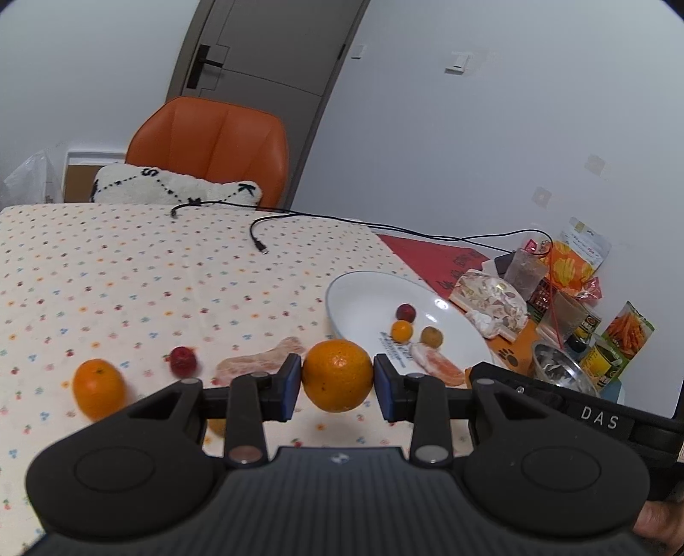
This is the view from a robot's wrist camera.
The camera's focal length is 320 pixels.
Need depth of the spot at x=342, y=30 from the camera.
138.6 centimetres.
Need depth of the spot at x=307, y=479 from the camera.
5.2 centimetres.
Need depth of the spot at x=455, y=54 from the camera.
94.5 centimetres.
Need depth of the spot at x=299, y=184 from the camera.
187.7 centimetres.
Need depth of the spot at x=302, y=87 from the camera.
152.8 centimetres.
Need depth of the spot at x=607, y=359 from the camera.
38.2 centimetres.
